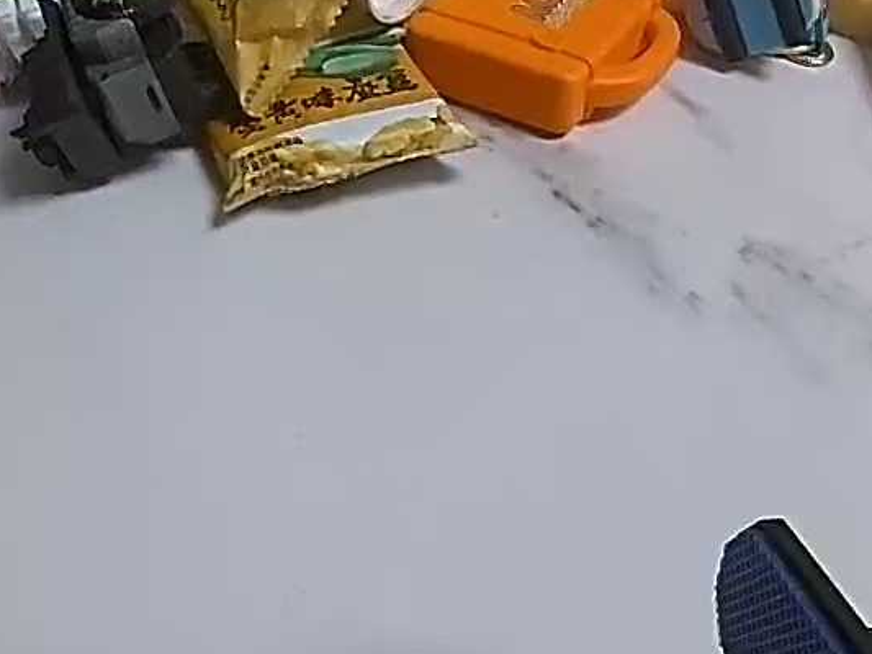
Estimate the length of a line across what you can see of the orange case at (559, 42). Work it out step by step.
True size ≈ 7.5 cm
Edge pixels: (426, 3), (663, 72)
Size in the image = √((663 - 426)² + (72 - 3)²) = 247 px
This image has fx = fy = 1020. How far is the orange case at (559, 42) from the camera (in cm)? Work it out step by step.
Distance = focal length × true size / size in the image = 1020 × 7.5 / 247 = 31.0 cm
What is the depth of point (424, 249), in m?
0.253
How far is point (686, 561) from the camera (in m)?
0.185
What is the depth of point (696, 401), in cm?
21.3
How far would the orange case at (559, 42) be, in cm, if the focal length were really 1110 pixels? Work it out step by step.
Distance = focal length × true size / size in the image = 1110 × 7.5 / 247 = 33.7 cm
